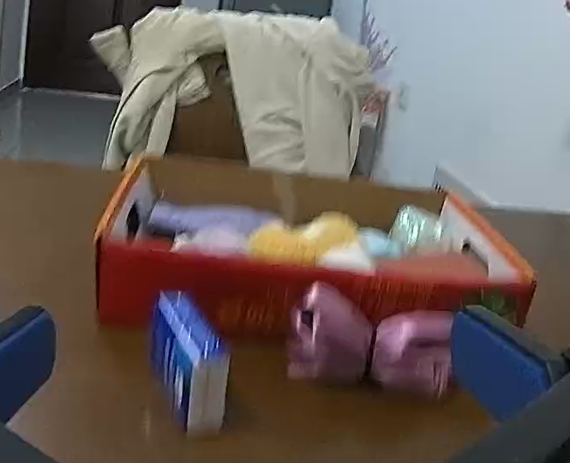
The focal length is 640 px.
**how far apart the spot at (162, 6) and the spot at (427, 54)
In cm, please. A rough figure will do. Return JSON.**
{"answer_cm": 316}

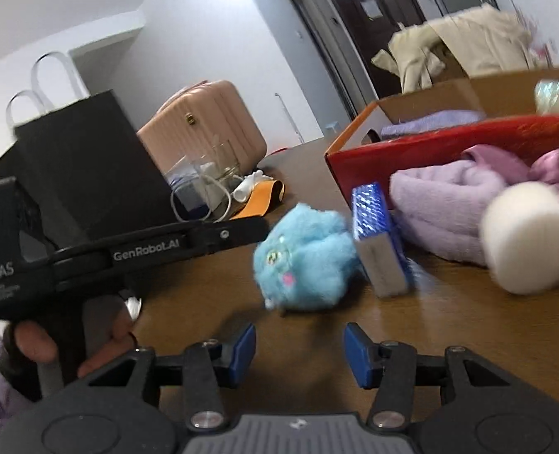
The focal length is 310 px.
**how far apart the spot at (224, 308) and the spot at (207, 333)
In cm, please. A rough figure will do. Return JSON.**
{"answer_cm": 3}

